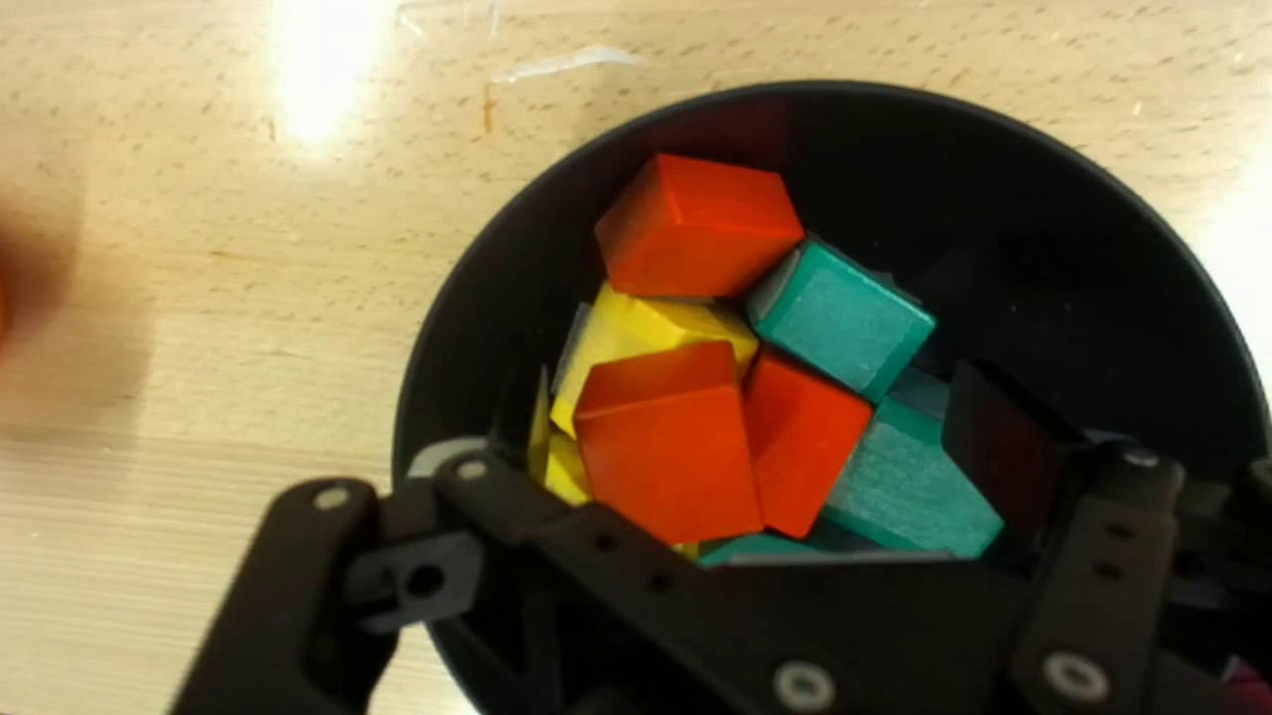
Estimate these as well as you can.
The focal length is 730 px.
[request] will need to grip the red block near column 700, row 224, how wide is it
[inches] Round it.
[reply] 1
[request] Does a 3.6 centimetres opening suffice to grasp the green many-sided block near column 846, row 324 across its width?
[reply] Yes.
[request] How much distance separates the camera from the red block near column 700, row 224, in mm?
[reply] 143
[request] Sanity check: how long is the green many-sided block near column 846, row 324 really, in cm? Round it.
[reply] 4
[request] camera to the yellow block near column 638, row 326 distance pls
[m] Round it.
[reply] 0.16
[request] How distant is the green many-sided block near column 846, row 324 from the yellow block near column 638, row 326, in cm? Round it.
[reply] 5
